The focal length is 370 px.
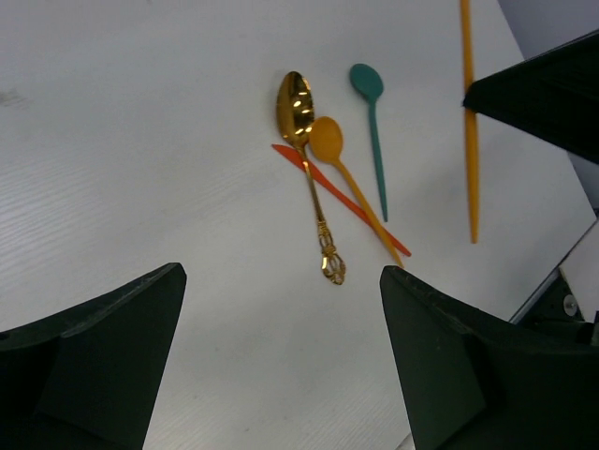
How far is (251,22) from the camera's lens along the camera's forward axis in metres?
0.352

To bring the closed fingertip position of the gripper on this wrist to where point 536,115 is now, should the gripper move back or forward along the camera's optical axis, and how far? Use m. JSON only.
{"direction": "forward", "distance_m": 0.020}

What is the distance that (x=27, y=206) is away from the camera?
25.8 centimetres

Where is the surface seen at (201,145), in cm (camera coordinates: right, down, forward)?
(-8.2, -7.4, 31.6)

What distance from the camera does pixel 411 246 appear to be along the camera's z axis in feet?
1.317

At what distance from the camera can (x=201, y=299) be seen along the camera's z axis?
11.84 inches

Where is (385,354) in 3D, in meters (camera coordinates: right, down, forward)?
(0.090, 0.125, 0.370)

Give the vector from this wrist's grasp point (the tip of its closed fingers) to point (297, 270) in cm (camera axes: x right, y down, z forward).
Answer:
(0.7, 2.0, 19.1)

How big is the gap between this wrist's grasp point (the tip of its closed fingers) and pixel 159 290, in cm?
4.8

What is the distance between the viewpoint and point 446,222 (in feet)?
1.406

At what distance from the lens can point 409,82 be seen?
0.431 meters

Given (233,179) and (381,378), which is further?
(381,378)

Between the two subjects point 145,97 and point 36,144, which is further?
point 145,97

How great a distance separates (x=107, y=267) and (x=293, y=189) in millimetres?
172

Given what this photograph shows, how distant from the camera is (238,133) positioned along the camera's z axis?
1.090ft

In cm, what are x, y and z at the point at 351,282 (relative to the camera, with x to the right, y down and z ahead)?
(5.5, 5.1, 36.3)

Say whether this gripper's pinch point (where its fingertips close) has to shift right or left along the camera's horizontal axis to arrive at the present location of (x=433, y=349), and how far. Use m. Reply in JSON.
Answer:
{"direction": "right", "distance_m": 0.041}

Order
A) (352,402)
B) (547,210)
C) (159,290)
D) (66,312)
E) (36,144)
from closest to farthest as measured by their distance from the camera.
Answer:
(66,312) < (159,290) < (36,144) < (352,402) < (547,210)

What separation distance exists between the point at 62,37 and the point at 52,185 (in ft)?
0.384

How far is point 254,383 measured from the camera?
1.018ft

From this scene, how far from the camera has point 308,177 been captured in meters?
0.355

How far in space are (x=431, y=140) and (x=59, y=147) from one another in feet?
1.244

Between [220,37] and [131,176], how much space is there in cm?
15.6

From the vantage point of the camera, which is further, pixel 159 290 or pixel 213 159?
pixel 213 159

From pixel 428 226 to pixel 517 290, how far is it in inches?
6.48

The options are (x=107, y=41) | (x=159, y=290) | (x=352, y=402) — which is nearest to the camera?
(x=159, y=290)
